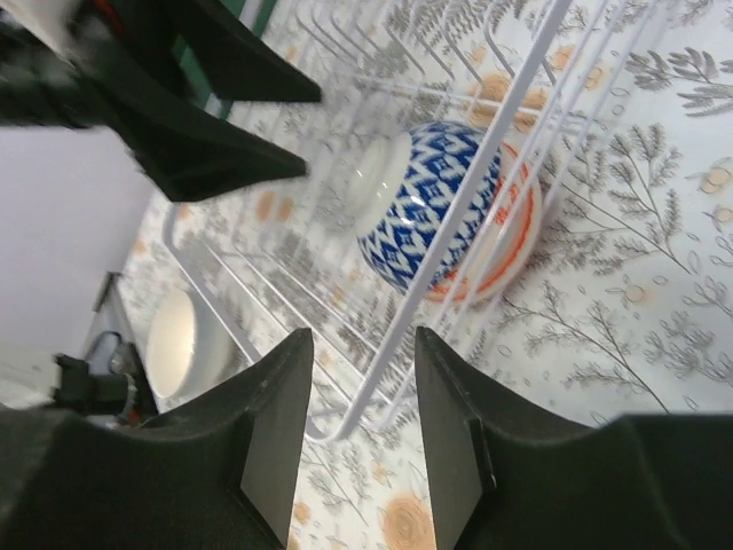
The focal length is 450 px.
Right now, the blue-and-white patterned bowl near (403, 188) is 4.8 inches from the gripper tips.
